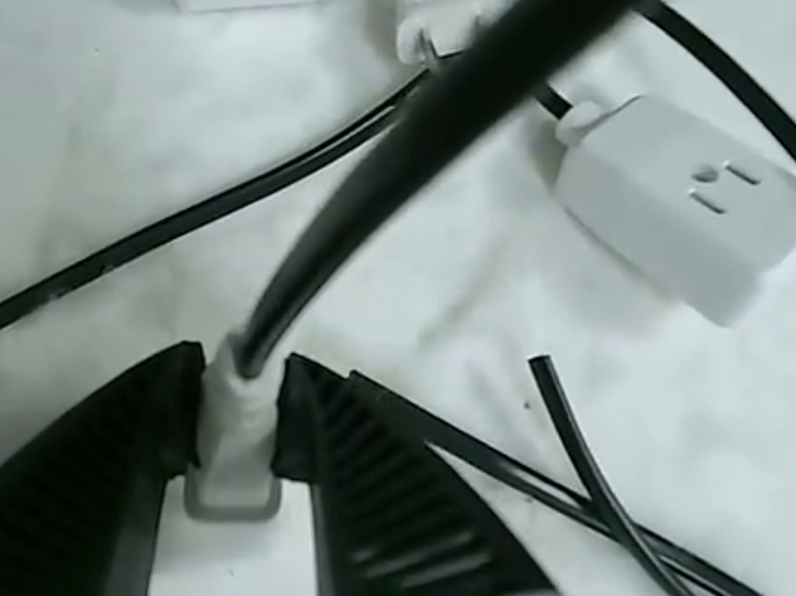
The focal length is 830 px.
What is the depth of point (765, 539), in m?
0.171
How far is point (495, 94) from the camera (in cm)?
6.1
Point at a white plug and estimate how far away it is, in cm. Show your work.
Location: (699, 212)
Edge pixels: (585, 134), (783, 269)
Span in the image = sqrt((783 - 585)^2 + (269 - 134)^2) = 240 px
True span ≈ 4.7 cm
Depth = focal length * true span / span in the image = 830 * 4.7 / 240 = 16.3 cm
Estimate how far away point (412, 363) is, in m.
0.173
